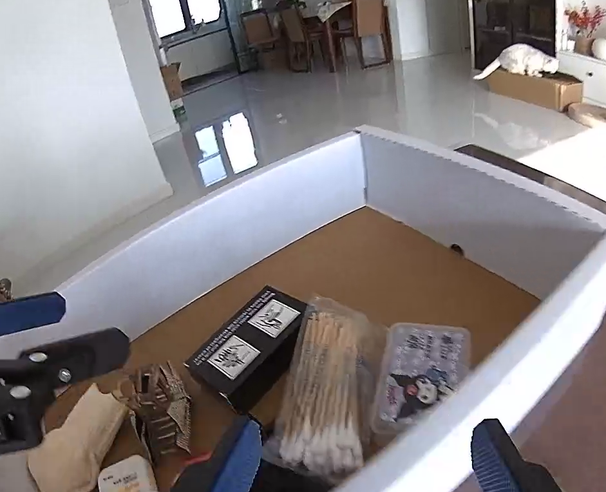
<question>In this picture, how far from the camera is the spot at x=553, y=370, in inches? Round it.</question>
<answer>8 in</answer>
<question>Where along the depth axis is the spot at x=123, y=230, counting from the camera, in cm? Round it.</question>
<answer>184 cm</answer>
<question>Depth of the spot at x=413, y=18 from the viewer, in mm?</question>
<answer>3741 mm</answer>
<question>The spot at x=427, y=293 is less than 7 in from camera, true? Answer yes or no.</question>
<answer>no</answer>
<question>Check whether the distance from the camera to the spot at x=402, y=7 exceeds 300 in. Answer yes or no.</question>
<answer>no</answer>
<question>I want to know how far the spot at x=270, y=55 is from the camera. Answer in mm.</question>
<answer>4627 mm</answer>
